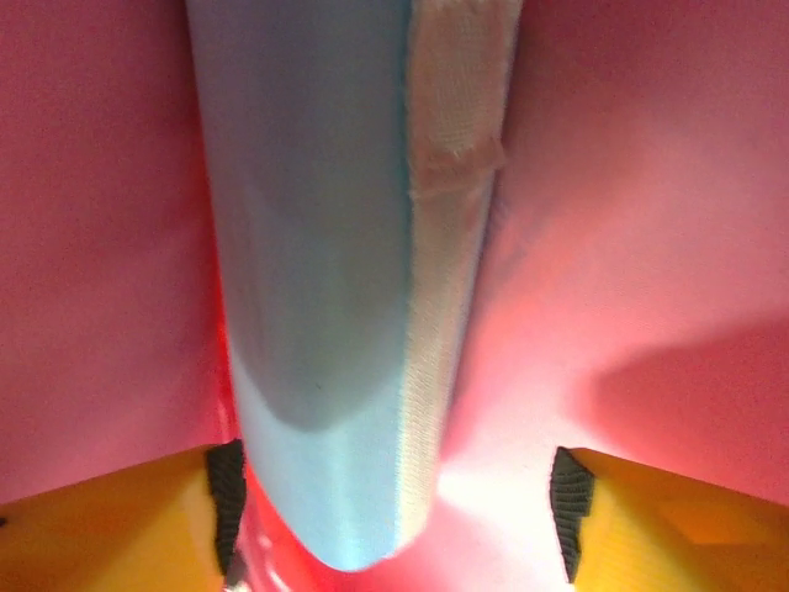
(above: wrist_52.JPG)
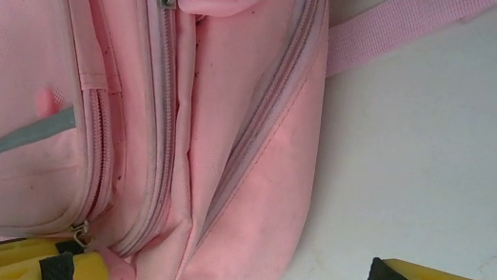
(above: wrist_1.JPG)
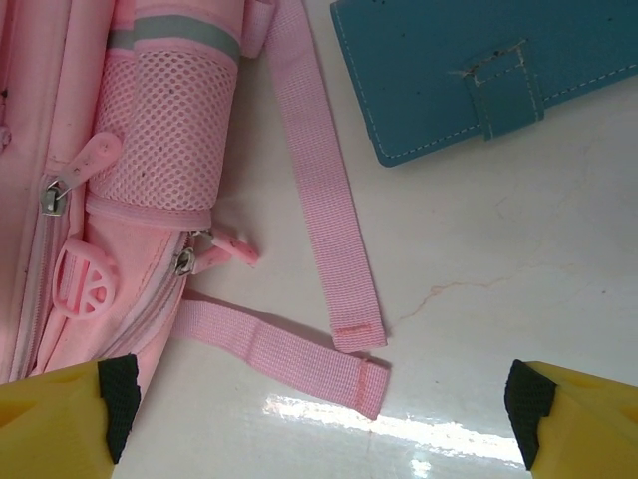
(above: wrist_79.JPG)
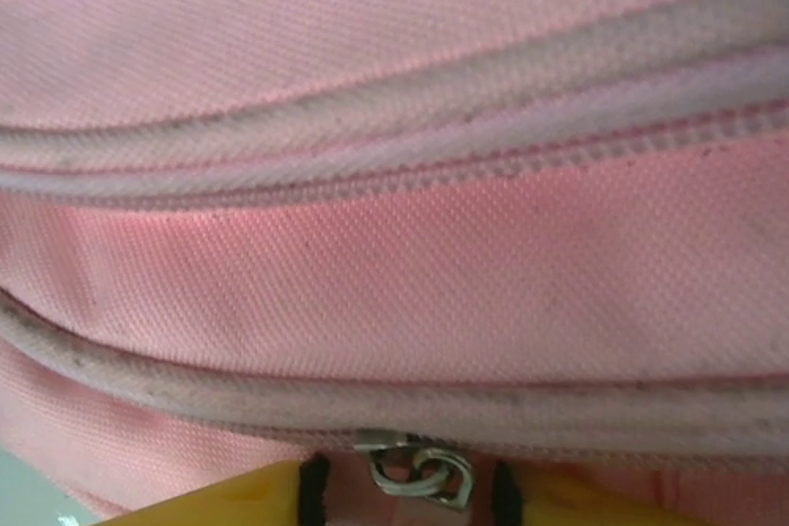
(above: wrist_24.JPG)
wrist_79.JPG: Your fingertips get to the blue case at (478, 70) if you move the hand 6 centimeters to the right, 6 centimeters up and 9 centimeters forward.
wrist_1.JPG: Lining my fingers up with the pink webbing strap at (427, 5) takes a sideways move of 10 centimeters to the right.
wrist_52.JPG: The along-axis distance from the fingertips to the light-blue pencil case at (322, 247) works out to 1 centimeter.
